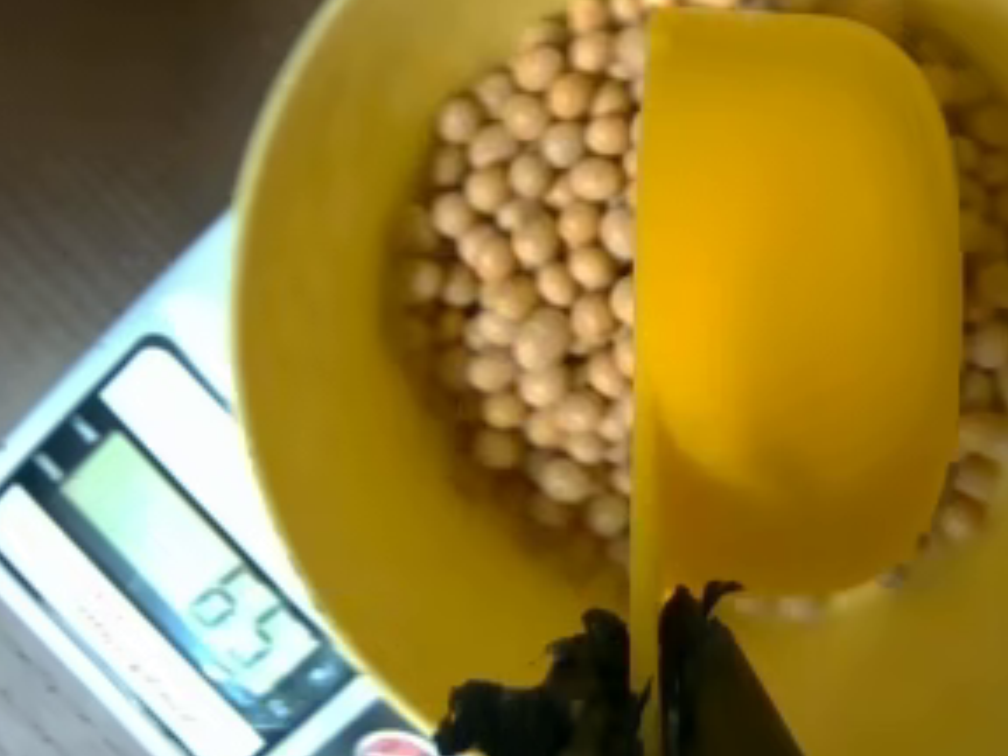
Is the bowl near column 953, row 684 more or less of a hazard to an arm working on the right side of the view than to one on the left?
more
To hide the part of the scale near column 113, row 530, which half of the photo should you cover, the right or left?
left
